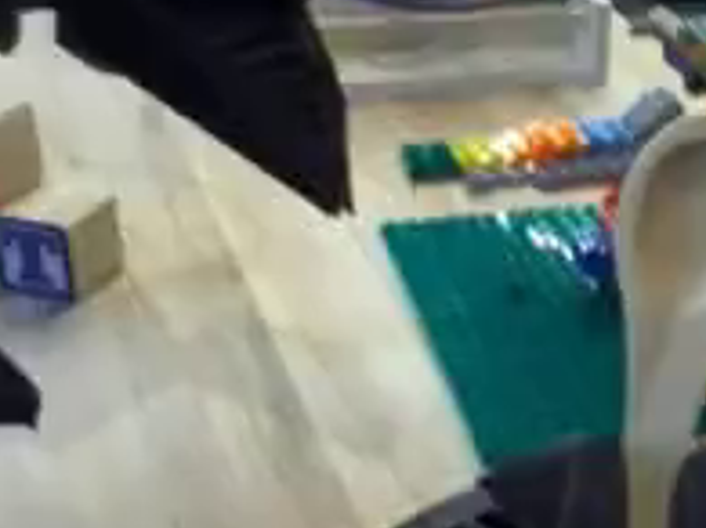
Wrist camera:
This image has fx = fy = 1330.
If you measured from the camera, would the point at 559,56 or the point at 410,479 be closer? Reply in plain English. The point at 410,479 is the nearer one.
If you measured from the camera, would the point at 620,30 or the point at 16,414 be closer? Reply in plain English. The point at 16,414 is the nearer one.
If you measured from the camera, would the point at 374,74 or the point at 251,294 be closer? Reply in plain English. The point at 251,294 is the nearer one.
From this vantage point, how far off is the point at 77,526, in cm? Reply in plain English. Looks like 37 centimetres.
Measure the point at 374,74 to the point at 77,526, straight line. [cm] Reply in plain English. Around 33 centimetres, point to point.
